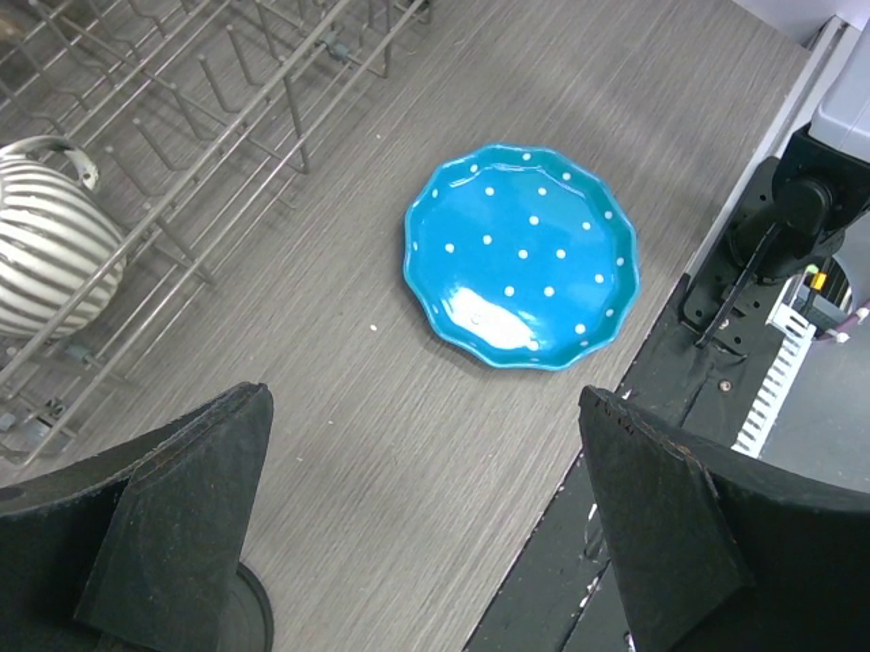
The dotted plate seen at (521, 243): how wide?

19.3 centimeters

quick check: the striped mug seen at (59, 237) or the dotted plate seen at (521, 243) closer to cam?

The striped mug

